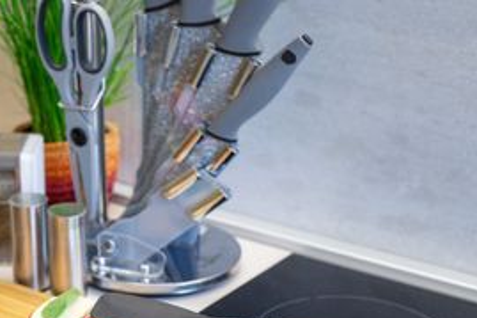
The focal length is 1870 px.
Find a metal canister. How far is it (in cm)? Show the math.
Location: (29, 238)
Edges: (27, 192), (32, 288)
Apparent size = sqrt((32 - 27)^2 + (288 - 192)^2) = 96 px
Physical size ≈ 8.8 cm
Distance from the camera = focal length * physical size / apparent size = 1870 * 8.8 / 96 = 171.4 cm
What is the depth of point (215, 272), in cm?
171.9
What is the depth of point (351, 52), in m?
1.71
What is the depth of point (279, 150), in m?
1.81
